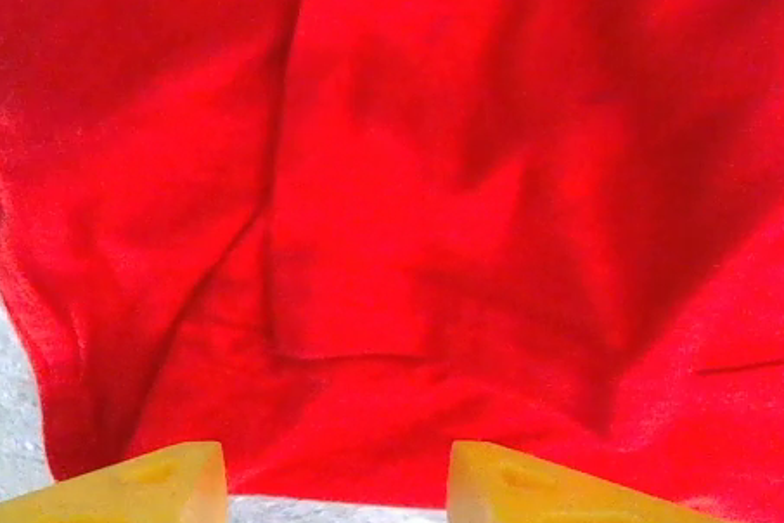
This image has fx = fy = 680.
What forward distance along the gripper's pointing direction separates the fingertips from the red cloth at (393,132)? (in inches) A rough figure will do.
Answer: It's 3in.
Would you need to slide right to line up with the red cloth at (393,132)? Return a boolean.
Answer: true
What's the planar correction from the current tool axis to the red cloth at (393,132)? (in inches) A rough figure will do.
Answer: Go 1in to the right and 1in up.
